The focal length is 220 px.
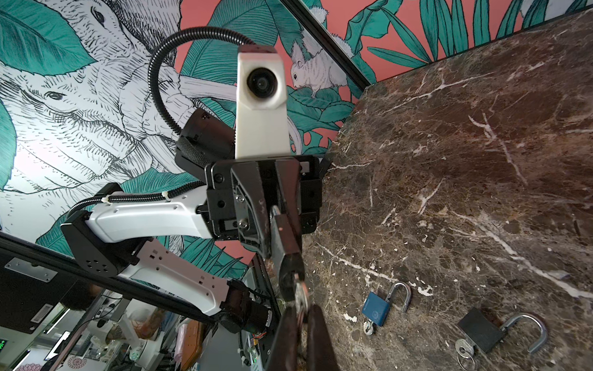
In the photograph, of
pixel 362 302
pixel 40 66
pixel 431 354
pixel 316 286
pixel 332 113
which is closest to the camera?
pixel 431 354

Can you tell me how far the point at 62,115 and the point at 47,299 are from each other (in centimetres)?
54.5

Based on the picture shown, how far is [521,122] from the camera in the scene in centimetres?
31.6

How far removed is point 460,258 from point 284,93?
11.87 inches

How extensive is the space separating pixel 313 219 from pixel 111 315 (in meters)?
1.031

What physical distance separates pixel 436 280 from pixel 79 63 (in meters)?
0.922

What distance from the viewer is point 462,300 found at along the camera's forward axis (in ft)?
0.857

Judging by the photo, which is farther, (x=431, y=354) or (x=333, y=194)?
(x=333, y=194)

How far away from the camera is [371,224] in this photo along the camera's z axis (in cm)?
44.6

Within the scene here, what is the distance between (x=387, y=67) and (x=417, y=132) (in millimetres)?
347

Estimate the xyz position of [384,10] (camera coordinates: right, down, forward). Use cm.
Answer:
(22.9, -42.1, 57.6)

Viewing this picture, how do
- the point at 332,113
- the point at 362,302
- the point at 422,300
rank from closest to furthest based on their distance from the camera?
the point at 422,300
the point at 362,302
the point at 332,113

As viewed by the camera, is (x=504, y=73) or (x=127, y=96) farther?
(x=127, y=96)

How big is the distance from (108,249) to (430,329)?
47.7 cm

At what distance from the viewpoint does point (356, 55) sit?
30.23 inches

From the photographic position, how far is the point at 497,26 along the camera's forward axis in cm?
44.7

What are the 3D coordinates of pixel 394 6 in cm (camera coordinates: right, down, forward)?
(24.4, -41.3, 55.0)

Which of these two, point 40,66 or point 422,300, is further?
point 40,66

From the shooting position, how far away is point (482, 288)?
251 mm

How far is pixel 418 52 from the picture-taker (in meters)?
0.605

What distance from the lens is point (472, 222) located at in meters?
0.297

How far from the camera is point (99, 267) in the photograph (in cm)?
34.7

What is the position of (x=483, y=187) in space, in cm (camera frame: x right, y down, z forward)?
(26.9, 0.3, 31.1)
